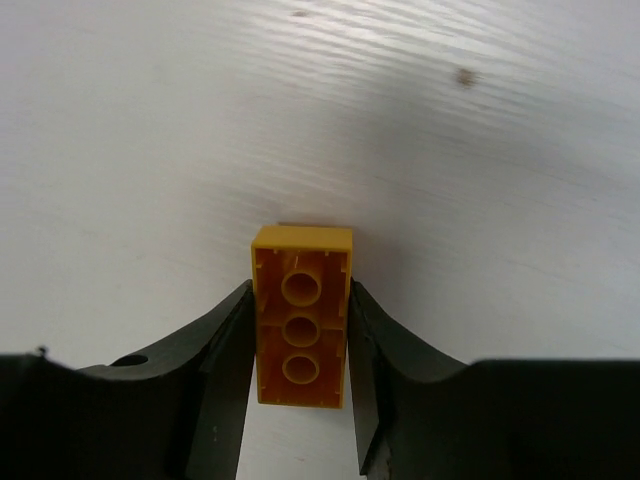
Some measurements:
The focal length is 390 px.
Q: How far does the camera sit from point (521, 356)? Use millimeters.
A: 153 mm
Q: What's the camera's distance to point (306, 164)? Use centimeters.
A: 13.9 cm
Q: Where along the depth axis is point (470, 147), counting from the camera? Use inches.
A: 5.1 in
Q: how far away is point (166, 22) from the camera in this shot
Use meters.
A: 0.130 m
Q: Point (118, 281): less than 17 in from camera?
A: yes
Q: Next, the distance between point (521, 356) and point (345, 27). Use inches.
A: 5.4 in
